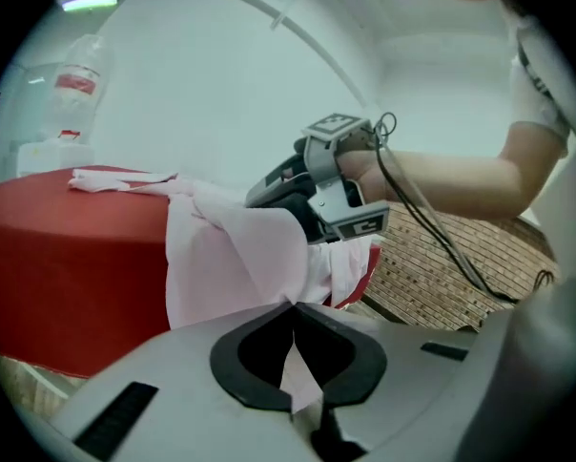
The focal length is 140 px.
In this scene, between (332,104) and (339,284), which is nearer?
(339,284)

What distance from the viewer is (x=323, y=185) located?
0.135m

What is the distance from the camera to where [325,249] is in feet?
0.968

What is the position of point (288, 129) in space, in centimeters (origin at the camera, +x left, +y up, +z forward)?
(-0.1, 72.7, 91.0)

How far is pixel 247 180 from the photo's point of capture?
2.945 ft

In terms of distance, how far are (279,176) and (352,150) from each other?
9.0cm

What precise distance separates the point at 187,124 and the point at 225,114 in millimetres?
220

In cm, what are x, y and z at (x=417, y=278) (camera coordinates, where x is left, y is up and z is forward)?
(-119.2, -43.6, 102.6)

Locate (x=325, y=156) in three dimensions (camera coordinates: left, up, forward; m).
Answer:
(-0.036, 0.072, 0.127)

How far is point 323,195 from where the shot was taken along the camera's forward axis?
13.3cm

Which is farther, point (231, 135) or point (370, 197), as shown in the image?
point (231, 135)

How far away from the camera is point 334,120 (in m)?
0.147

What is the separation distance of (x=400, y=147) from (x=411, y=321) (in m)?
1.695

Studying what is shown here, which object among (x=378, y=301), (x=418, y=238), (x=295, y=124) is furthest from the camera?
(x=378, y=301)

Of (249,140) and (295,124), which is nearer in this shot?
(249,140)

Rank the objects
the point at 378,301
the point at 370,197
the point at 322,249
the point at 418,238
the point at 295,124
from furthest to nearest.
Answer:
the point at 378,301 > the point at 418,238 > the point at 295,124 > the point at 322,249 > the point at 370,197

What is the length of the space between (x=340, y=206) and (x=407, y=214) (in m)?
1.530

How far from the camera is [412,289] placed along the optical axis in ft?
3.425

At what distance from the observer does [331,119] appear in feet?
0.495

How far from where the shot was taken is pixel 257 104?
0.722m

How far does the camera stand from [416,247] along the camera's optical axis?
106.8 centimetres

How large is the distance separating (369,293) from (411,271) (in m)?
0.500
